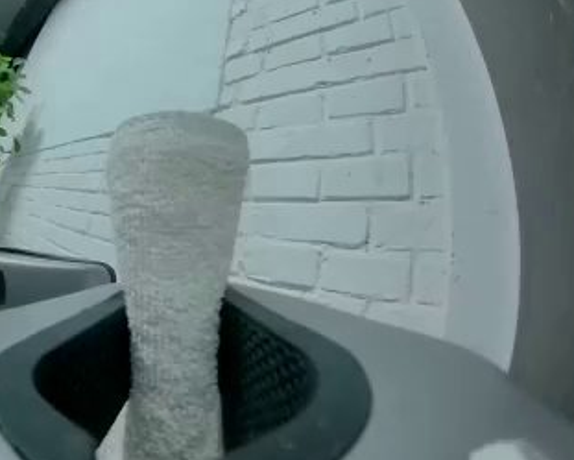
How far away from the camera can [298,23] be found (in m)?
0.464

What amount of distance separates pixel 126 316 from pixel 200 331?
24 mm

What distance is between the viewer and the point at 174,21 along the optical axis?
62.5 cm

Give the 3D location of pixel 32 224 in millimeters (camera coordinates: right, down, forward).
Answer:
(-984, 44, 816)

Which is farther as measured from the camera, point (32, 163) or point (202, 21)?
point (32, 163)

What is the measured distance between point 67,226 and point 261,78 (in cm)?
73.0

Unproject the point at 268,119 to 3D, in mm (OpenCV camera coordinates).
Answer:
(-25, -192, 469)

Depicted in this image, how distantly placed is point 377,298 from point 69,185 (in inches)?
36.31

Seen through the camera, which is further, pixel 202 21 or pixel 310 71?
pixel 202 21

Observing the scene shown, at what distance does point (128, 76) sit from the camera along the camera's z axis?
0.679m

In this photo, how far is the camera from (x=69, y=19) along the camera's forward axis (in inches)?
47.31

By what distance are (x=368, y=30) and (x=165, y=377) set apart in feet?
1.742

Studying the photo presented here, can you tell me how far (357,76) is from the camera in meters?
0.415

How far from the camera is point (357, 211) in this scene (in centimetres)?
40.0

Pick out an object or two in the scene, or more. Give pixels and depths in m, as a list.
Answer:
- upright white cloth [174,237]: 0.076 m

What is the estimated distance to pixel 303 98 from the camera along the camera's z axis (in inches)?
17.61

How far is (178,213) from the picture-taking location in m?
0.075

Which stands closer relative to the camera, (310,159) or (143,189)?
(143,189)
